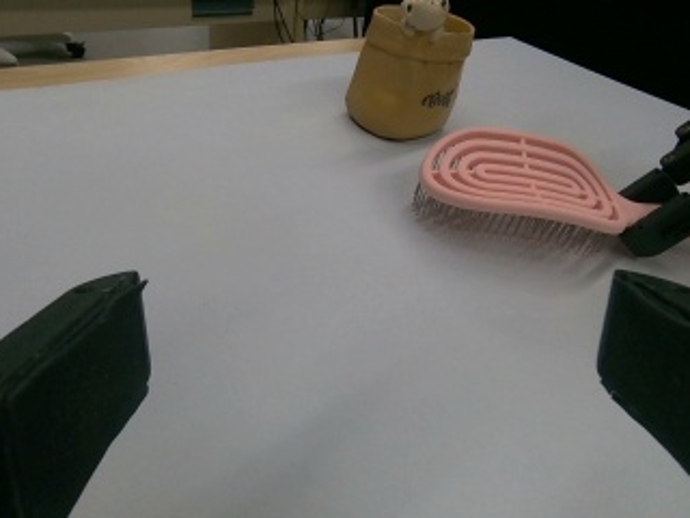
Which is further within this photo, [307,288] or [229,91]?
[229,91]

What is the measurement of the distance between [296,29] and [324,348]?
5.510ft

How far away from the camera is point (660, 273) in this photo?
279 millimetres

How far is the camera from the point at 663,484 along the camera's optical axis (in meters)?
0.175

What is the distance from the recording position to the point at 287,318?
8.00 inches

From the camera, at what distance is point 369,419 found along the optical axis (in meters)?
0.173

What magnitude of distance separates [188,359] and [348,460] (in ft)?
0.233

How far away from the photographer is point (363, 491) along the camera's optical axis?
0.500 feet

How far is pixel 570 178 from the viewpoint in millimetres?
286

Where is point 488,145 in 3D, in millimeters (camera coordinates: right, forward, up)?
(88, 291, 70)

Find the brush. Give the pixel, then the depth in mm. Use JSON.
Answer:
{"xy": [514, 180], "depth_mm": 273}

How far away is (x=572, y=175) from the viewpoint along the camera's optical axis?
0.288 meters

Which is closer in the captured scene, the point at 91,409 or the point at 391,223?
the point at 91,409

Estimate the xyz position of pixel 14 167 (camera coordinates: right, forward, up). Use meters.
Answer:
(-0.184, 0.250, 0.051)

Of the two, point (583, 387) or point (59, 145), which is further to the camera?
point (59, 145)

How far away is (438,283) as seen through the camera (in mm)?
239

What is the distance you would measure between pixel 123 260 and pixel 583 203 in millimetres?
247

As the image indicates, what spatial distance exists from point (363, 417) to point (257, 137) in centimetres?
21.9
